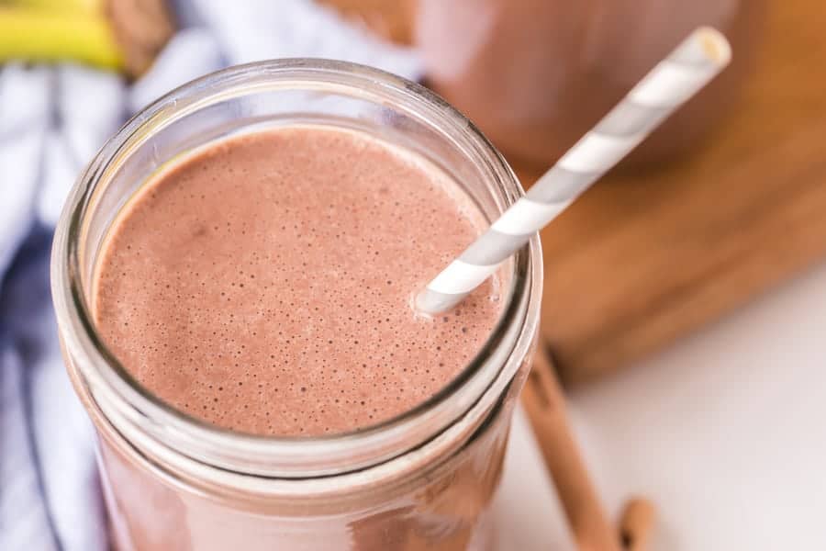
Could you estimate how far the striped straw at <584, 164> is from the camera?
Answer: That's 10.2 in.
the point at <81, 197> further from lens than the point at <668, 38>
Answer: no
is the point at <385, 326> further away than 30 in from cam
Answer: no
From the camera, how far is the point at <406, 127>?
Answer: Looks like 12.9 in.
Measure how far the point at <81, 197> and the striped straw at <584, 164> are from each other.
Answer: About 3.6 in, straight-line.
